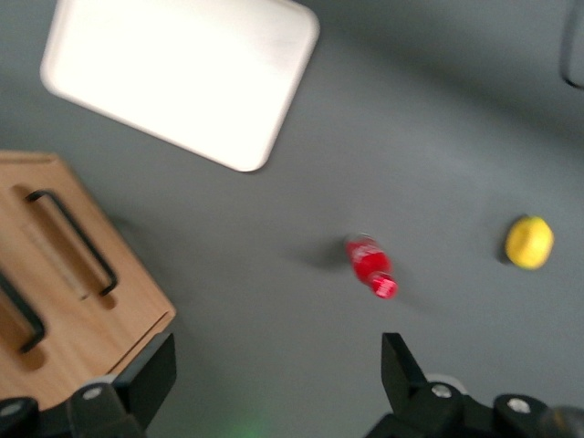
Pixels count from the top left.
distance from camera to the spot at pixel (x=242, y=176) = 59.1 cm
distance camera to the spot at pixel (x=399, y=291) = 62.2 cm
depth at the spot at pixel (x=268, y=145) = 58.0 cm
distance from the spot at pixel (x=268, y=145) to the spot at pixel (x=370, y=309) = 33.9 cm
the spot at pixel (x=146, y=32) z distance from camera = 55.1 cm
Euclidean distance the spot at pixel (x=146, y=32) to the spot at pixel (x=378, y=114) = 39.1 cm
